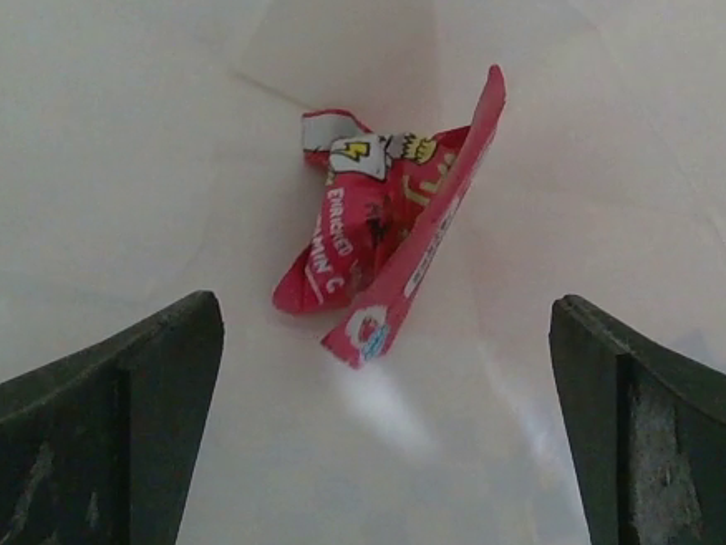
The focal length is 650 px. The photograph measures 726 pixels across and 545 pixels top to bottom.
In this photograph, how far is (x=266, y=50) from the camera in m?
0.203

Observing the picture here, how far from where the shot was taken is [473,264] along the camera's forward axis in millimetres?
243

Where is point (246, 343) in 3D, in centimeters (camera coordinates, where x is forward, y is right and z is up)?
(18.0, -3.1, -1.9)

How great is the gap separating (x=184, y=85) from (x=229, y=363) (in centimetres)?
7.8

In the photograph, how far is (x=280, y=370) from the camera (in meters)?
0.184

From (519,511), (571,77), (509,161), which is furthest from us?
(571,77)

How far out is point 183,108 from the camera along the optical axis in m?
0.181

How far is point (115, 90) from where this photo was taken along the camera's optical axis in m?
0.170

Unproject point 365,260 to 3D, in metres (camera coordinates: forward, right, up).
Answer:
(0.182, 0.001, 0.003)

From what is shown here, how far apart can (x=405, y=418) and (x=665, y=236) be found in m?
0.214

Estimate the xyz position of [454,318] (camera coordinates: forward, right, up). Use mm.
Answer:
(231, 33, -16)

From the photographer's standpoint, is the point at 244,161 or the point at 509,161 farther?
the point at 509,161

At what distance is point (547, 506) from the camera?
24.0 cm

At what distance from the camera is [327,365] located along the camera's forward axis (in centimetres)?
19.4

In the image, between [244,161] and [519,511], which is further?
[519,511]

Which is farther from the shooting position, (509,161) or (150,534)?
(509,161)

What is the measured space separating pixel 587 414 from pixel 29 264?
123 millimetres

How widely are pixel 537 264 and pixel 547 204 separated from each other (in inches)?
1.23

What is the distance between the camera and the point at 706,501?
0.070 metres

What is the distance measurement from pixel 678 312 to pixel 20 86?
31.2cm

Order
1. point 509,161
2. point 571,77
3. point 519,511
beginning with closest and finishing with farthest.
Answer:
point 519,511 < point 509,161 < point 571,77

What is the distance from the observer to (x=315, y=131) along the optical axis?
0.208 m

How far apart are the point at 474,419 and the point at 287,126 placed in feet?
0.383
